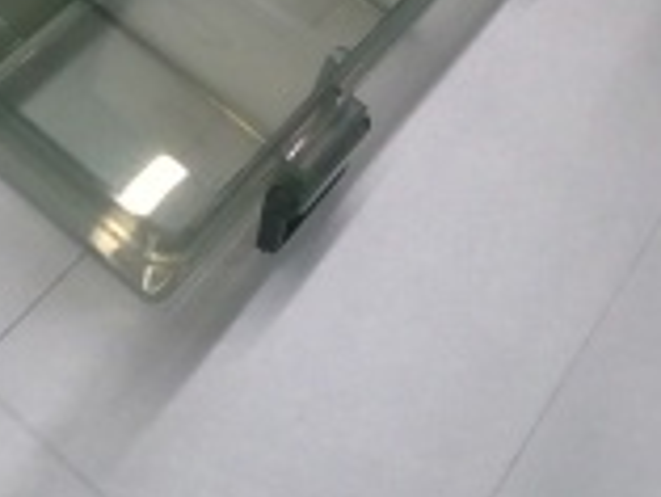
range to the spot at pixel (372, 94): 21.6 cm
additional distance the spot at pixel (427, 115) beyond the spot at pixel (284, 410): 3.4 cm
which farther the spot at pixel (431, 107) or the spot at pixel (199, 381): the spot at pixel (431, 107)
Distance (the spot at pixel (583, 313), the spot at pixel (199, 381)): 8.5 cm
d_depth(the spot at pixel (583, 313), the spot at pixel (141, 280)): 3.4 cm
